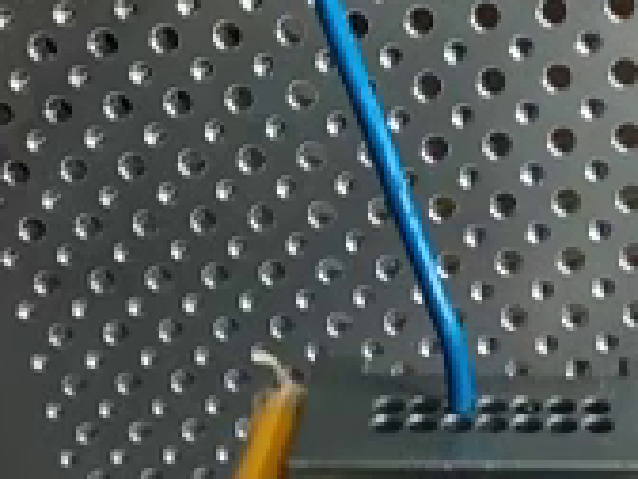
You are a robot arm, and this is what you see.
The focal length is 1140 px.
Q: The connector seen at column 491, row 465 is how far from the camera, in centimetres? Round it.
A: Its depth is about 11 cm.
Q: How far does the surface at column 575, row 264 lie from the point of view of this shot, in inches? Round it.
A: 14 in from the camera.
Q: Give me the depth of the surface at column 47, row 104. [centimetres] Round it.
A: Roughly 38 cm from the viewpoint.
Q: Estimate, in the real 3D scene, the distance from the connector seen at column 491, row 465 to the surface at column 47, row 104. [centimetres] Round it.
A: About 30 cm.
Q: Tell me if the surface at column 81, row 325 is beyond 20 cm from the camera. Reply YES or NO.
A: YES
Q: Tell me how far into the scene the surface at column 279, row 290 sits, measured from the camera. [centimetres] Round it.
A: I'd estimate 39 cm.
